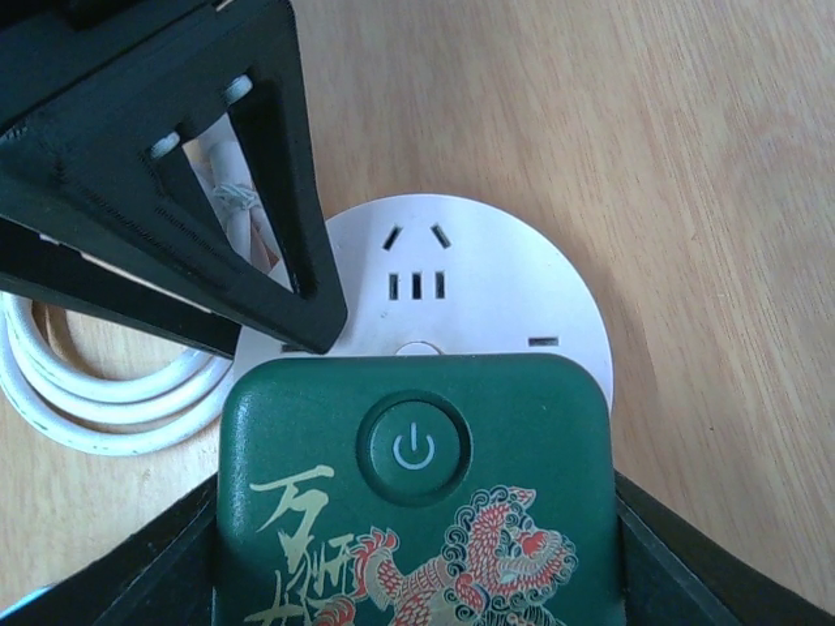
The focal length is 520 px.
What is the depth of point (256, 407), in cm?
7.2
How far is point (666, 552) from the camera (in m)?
0.06
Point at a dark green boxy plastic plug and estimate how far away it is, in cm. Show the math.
Pixel: (418, 496)
Edges: (219, 490), (613, 490)
Span in pixels = 613 - 219 = 394 px
Actual span ≈ 5.5 cm
Depth = focal length · actual span / span in pixels = 520 · 5.5 / 394 = 7.3 cm
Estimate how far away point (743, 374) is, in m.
0.15
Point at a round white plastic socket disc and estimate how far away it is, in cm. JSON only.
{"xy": [502, 281], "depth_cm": 13.6}
